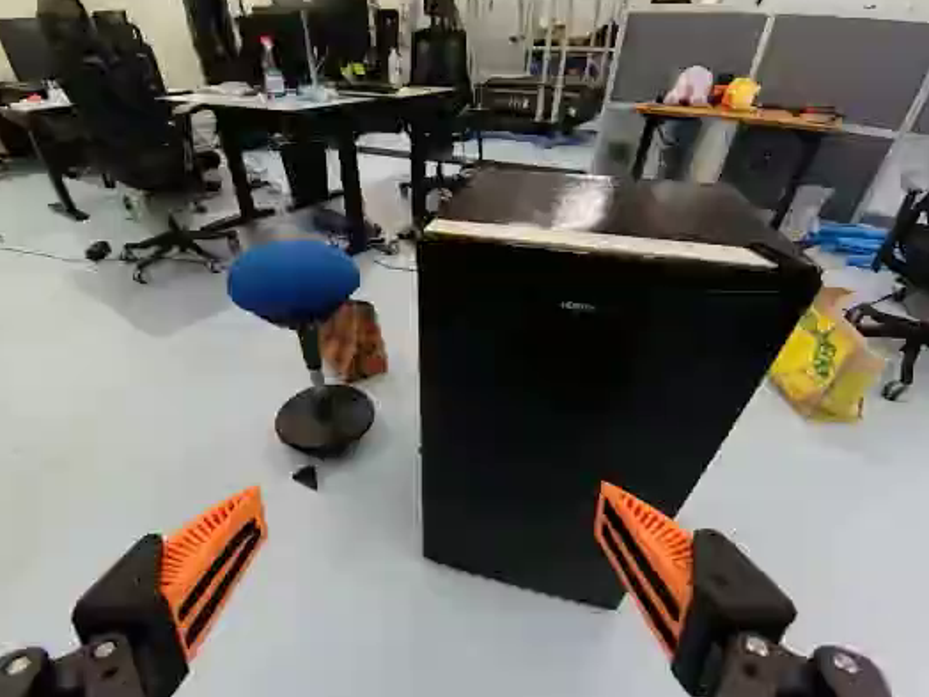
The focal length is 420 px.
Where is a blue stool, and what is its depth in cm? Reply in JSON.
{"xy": [293, 284], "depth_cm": 93.3}
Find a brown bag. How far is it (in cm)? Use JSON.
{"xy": [351, 346], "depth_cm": 150.4}
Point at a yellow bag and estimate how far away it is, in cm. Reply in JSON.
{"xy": [825, 369], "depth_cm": 140.0}
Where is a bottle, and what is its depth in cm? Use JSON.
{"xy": [273, 80], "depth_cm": 195.2}
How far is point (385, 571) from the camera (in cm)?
104.1
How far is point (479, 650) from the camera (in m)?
0.906
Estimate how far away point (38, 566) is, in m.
1.046
